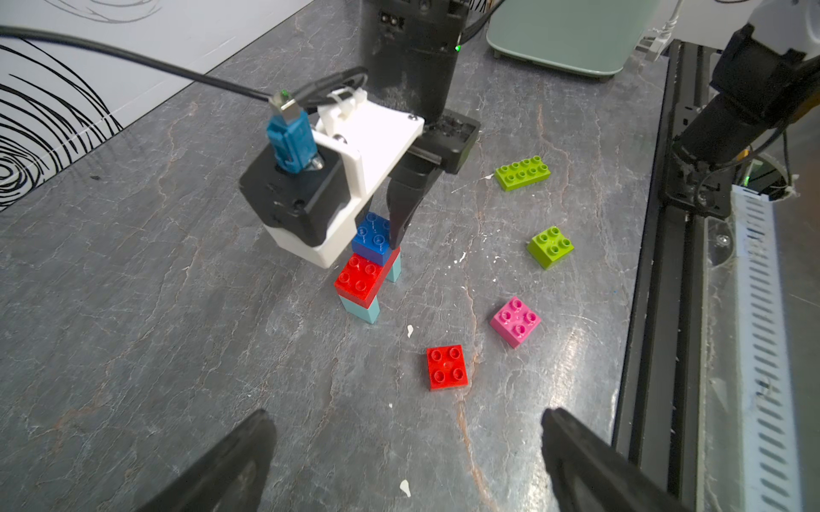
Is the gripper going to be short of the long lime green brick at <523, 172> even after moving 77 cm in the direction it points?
No.
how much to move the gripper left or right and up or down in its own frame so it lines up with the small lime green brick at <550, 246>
The in-plane displacement from the gripper axis to the small lime green brick at <550, 246> amounts to 15.0 cm right and 3.7 cm down.
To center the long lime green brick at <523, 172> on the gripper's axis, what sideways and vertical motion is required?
The lateral and vertical move bringing the gripper in line with the long lime green brick at <523, 172> is 14.9 cm right and 1.4 cm up.
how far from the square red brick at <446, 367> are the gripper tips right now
The square red brick at <446, 367> lies roughly 16.0 cm from the fingertips.
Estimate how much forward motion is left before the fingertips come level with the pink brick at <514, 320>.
Along the tool axis, the pink brick at <514, 320> sits beyond the tool tip by 15.1 cm.
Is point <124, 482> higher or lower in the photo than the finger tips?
Point <124, 482> is lower in the photo.
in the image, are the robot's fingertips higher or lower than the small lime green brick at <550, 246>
In the image, the robot's fingertips appear lower than the small lime green brick at <550, 246>.
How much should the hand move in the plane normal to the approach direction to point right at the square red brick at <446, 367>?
In the gripper's frame, pointing the fingers straight at the square red brick at <446, 367> calls for a shift of 3.3 cm right and 10.2 cm down.
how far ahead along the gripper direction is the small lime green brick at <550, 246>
For the fingertips to be even with the small lime green brick at <550, 246>, the arm must advance 21.0 cm.
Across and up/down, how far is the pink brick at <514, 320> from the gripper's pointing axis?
The alignment correction needed for the pink brick at <514, 320> in the gripper's frame is 10.0 cm right and 8.1 cm down.
